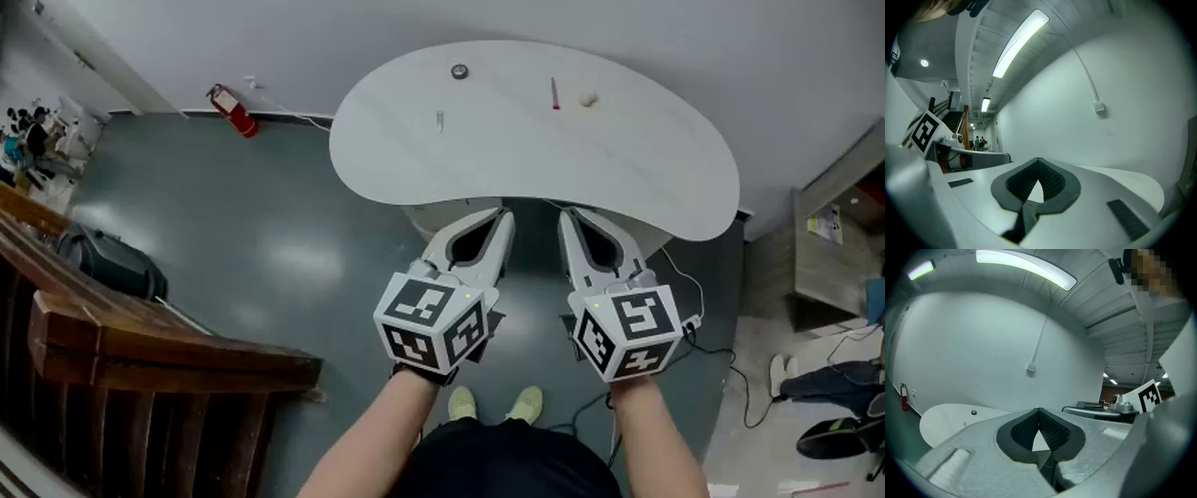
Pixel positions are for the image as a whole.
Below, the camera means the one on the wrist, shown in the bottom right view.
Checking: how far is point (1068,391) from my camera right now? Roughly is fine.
44 inches.
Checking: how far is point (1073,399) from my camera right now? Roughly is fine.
46 inches.
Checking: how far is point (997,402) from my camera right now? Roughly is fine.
29 inches.
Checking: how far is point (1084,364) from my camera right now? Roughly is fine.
50 inches.
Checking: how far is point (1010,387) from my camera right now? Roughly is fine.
31 inches.
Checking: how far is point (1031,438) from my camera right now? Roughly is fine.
3 inches.
